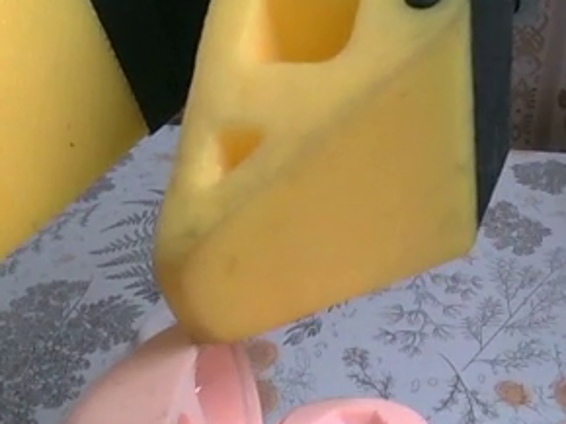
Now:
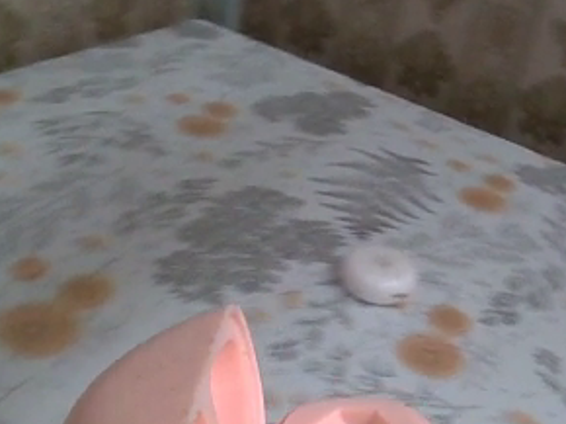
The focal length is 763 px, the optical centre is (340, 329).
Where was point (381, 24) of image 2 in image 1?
hidden
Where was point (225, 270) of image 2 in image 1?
[30, 391]
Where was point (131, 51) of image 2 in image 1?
out of view
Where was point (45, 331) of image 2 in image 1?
out of view
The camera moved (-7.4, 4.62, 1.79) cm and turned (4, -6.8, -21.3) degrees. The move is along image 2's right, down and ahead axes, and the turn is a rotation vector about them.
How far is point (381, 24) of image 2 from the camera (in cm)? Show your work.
In image 1: hidden, so can't triangulate
Estimated depth ≈ 79.0 cm
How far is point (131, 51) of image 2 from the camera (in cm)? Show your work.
In image 1: out of view, so can't triangulate
Estimated depth ≈ 73.0 cm
